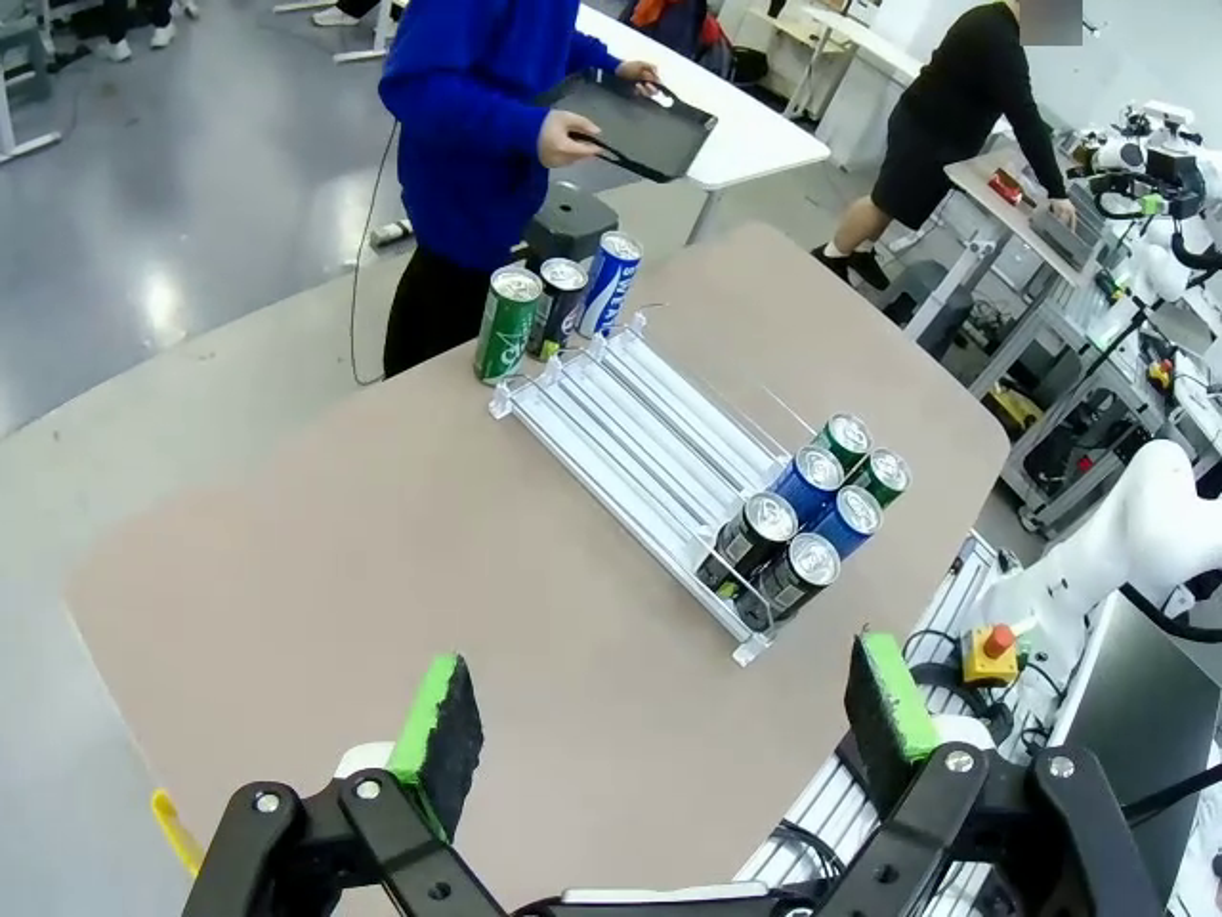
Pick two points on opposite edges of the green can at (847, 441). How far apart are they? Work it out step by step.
Physical size ~ 5.2 cm
Edges: (827, 421), (863, 458)
Apparent size = sqrt((863 - 827)**2 + (458 - 421)**2) = 52 px
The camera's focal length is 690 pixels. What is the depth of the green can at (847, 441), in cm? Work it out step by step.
Depth = focal length * physical size / apparent size = 690 * 5.2 / 52 = 69.0 cm
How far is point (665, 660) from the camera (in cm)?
63.2
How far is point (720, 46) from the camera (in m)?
3.129
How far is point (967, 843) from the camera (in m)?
0.093
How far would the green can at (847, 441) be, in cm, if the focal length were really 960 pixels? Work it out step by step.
Depth = focal length * physical size / apparent size = 960 * 5.2 / 52 = 96.0 cm
